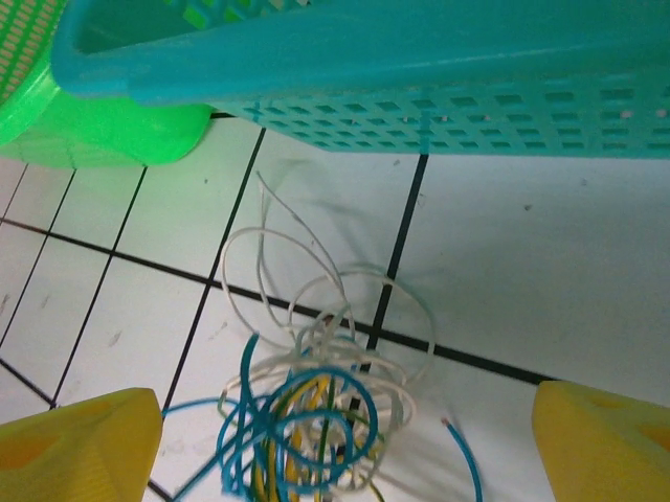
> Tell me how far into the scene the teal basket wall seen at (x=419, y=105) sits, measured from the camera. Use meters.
roughly 0.110 m
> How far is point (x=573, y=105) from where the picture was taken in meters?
roughly 0.093 m
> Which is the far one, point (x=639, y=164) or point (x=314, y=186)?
point (x=314, y=186)
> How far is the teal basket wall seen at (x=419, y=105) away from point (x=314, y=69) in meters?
roughly 0.051 m
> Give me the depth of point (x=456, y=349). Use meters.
roughly 0.144 m
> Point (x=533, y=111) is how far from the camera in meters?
roughly 0.101 m
